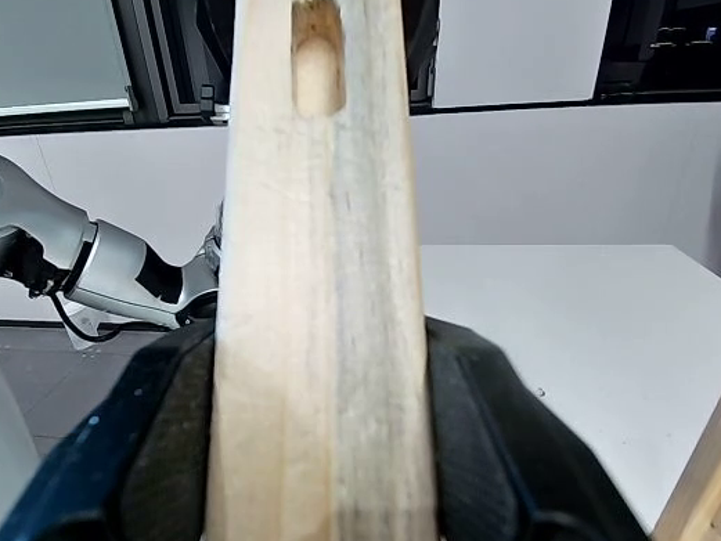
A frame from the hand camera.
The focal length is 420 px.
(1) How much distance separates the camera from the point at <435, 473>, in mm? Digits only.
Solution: 70
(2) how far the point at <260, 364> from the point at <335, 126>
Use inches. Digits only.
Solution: 2.0
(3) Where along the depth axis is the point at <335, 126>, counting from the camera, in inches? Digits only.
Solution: 3.5
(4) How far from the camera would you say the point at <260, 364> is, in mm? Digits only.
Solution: 75
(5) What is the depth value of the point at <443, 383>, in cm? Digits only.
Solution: 7.1
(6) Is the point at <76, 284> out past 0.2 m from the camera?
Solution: Yes
